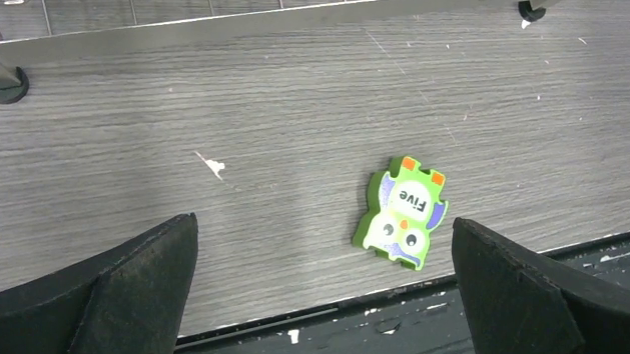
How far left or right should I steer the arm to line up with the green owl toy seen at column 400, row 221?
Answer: 49 mm to the right
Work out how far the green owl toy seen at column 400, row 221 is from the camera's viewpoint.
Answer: ~288 mm
